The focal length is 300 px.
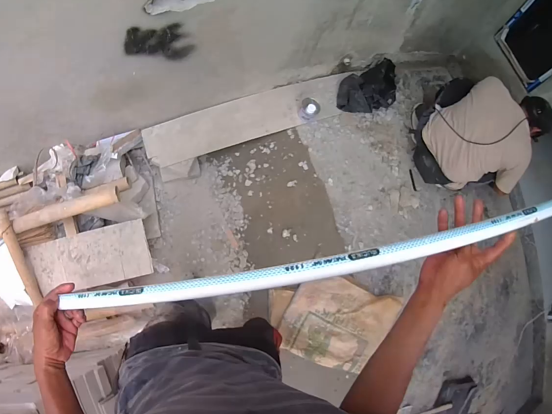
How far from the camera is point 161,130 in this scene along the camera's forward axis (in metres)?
1.318

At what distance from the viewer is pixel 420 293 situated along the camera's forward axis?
0.389m

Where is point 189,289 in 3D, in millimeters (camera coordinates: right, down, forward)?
(-107, 104, 357)

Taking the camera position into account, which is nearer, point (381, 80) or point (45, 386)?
point (45, 386)

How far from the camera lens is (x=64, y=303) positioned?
1.197 feet

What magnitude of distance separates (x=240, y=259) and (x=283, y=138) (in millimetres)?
619

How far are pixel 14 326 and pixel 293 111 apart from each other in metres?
1.729

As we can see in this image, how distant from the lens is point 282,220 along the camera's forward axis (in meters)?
1.423

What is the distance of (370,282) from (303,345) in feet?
1.388

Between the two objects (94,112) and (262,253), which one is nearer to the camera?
(94,112)

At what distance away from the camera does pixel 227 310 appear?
133.3cm

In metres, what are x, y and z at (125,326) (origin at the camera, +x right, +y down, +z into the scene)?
(-0.659, 0.539, 1.151)

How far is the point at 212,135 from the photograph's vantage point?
1.370 m

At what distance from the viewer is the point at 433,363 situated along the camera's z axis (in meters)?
1.266

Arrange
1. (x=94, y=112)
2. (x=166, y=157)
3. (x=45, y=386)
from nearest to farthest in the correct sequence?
(x=45, y=386)
(x=94, y=112)
(x=166, y=157)

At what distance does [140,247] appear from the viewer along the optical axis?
44.96 inches

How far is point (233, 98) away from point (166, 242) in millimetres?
785

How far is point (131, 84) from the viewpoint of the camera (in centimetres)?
100.6

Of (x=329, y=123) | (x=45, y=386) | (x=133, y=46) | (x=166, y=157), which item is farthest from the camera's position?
(x=329, y=123)

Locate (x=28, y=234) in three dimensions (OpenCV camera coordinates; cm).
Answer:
(-103.2, 9.9, 95.4)

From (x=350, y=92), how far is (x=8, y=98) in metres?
1.493

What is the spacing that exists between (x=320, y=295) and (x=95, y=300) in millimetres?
1118
